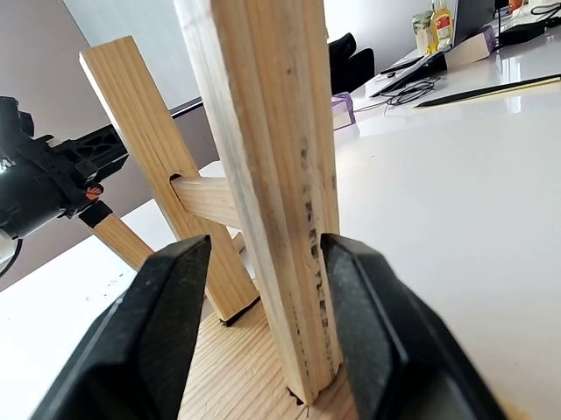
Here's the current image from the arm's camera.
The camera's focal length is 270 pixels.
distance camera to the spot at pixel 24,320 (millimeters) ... 431
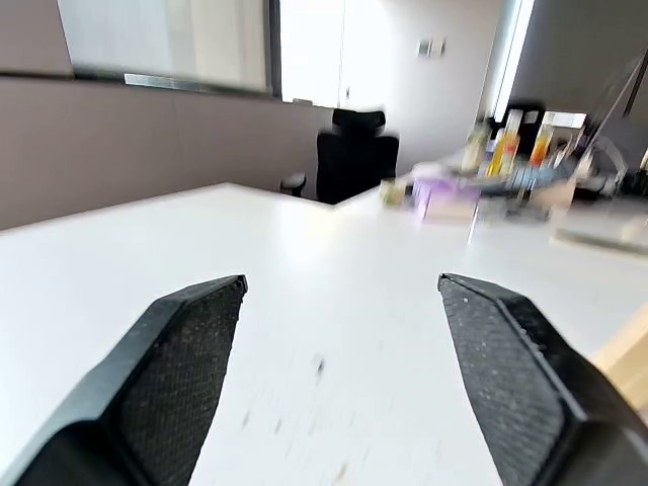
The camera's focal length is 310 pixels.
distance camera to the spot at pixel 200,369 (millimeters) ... 71
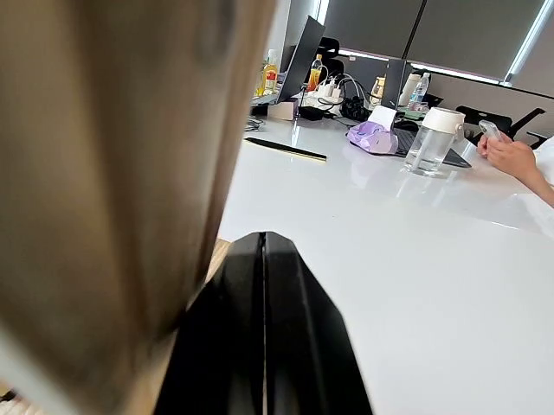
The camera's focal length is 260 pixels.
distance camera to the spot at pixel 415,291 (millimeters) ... 300
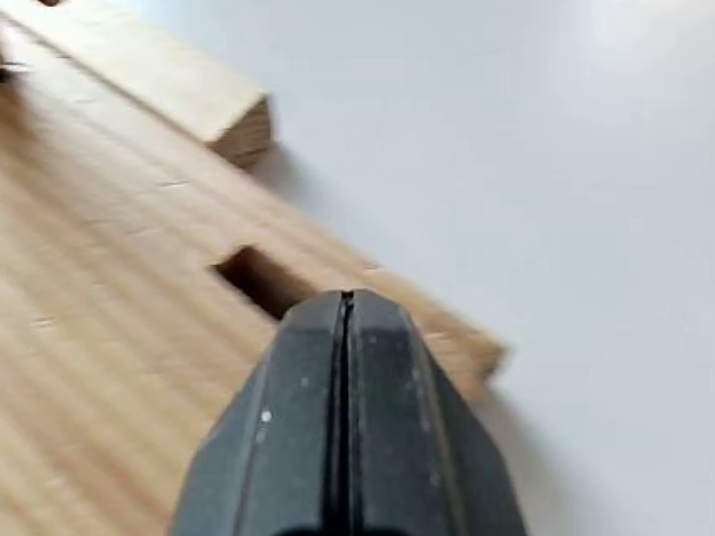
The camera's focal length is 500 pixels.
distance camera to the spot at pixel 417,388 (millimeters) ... 66
